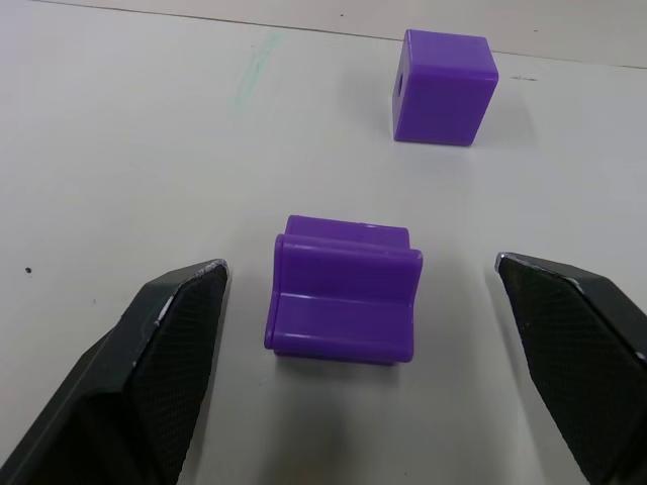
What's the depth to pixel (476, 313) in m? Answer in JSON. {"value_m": 0.110}
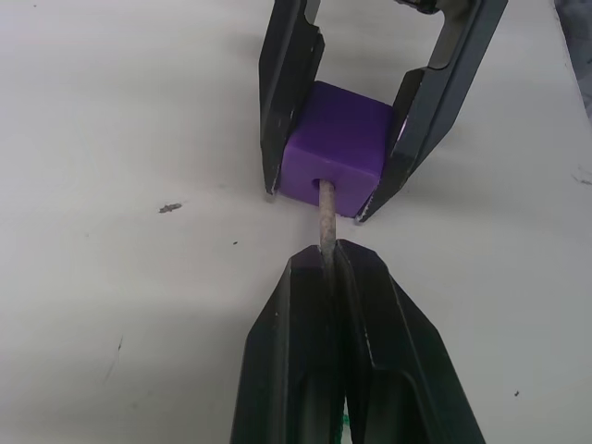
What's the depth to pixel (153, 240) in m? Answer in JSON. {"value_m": 0.107}
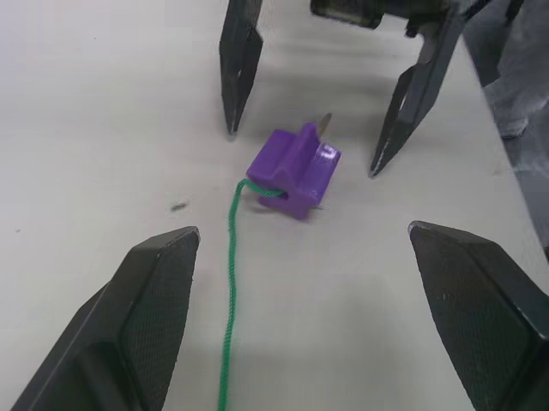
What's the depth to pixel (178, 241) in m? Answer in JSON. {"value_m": 0.086}
